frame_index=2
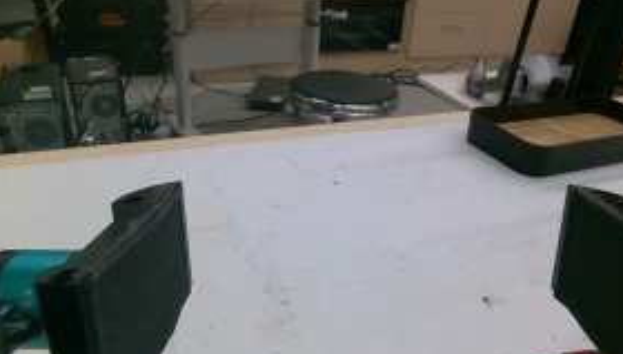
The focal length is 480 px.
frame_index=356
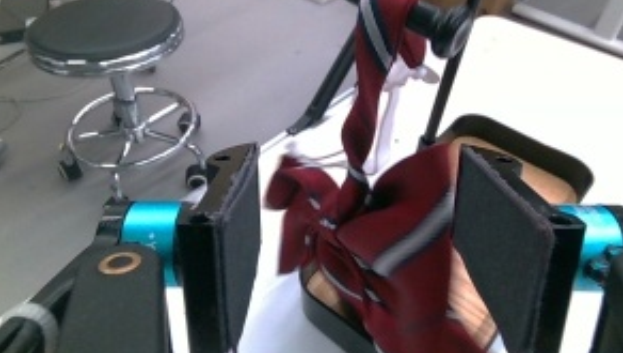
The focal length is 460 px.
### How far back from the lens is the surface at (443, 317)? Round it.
Estimated at 15 cm.

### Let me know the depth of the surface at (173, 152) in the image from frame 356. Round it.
Roughly 116 cm.

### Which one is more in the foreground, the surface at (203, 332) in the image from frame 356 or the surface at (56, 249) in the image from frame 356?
The surface at (203, 332) in the image from frame 356 is the nearer one.

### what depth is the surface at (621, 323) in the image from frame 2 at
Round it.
About 8 cm.

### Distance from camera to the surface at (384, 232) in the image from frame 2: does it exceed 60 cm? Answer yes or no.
No

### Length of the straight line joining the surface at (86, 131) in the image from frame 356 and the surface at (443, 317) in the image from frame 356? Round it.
My estimate is 127 cm.

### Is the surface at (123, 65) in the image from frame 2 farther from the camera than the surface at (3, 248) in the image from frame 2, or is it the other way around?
That would be the surface at (123, 65) in the image from frame 2.

